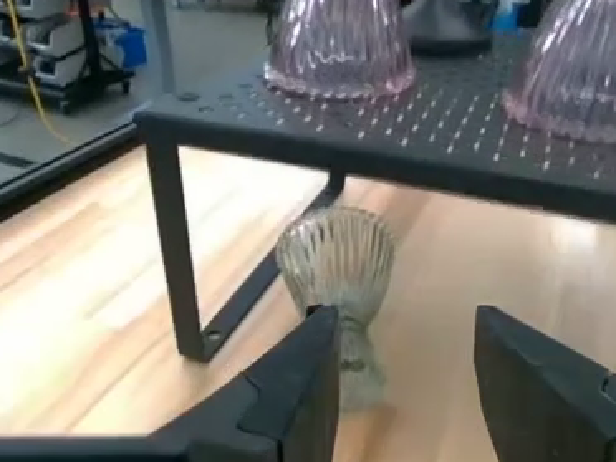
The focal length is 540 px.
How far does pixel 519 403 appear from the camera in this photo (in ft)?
0.26

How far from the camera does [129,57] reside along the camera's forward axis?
10.781 ft

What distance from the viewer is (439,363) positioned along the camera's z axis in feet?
0.94

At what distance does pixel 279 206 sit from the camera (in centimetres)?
42.5

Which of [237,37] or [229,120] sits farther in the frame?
[237,37]

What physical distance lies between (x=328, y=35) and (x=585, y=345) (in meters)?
0.22

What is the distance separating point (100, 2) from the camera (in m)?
3.00

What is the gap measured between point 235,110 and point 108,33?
128.60 inches

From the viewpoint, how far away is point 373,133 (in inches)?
7.71

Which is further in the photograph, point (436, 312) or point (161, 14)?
point (161, 14)

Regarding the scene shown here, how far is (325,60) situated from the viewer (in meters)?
0.22

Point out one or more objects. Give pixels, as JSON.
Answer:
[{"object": "clear ribbed cup", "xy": [340, 277]}]

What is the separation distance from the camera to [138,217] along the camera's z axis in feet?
1.36

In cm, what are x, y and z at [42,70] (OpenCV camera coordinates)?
(-134.7, -81.9, 289.1)

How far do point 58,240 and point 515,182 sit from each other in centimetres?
32.8

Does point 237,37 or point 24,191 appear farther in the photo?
point 237,37

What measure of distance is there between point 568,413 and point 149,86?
3420mm

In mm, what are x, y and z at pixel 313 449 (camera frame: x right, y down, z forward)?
(1, 31, 76)
